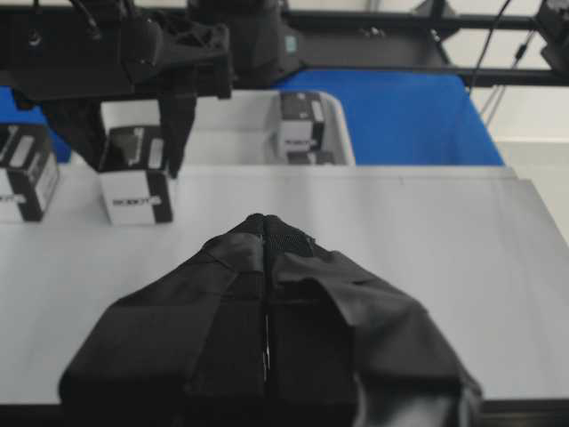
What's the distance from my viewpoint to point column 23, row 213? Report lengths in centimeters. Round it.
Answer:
The camera is 45 cm from point column 23, row 213.
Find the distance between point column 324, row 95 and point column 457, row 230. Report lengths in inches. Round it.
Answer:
roughly 11 in
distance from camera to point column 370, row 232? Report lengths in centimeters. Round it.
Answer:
It's roughly 47 cm from the lens.
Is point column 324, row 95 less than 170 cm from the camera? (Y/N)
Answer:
Y
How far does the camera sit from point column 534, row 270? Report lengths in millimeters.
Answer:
Its depth is about 452 mm.
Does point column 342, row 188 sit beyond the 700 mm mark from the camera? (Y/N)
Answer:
N
